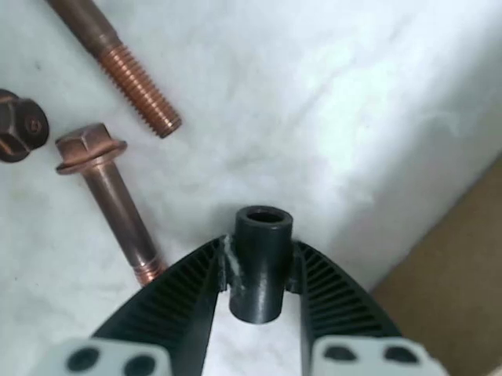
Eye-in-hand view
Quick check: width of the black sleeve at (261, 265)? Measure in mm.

I'd estimate 28 mm.

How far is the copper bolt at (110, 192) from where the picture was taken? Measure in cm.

It's 12.3 cm away.

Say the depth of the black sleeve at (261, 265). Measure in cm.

11.9 cm.

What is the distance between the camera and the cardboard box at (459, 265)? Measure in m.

Close to 0.116 m.

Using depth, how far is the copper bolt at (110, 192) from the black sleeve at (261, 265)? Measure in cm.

Approximately 5.8 cm.

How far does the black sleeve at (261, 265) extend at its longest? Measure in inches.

Roughly 1.7 in.

